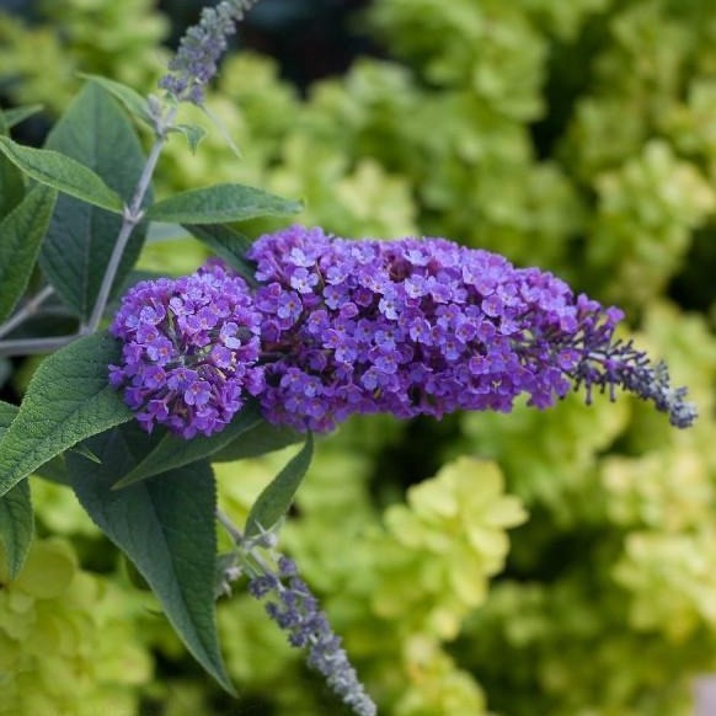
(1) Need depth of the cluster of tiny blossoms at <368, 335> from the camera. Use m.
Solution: 0.500 m
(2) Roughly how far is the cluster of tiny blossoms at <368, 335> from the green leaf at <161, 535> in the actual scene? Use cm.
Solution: 8.0 cm
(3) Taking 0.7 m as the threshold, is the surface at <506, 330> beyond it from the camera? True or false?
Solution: false
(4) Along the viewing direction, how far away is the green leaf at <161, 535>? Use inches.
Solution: 20.0 in
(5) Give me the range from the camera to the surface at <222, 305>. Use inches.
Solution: 19.2 in
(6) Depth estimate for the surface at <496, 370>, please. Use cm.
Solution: 50.2 cm
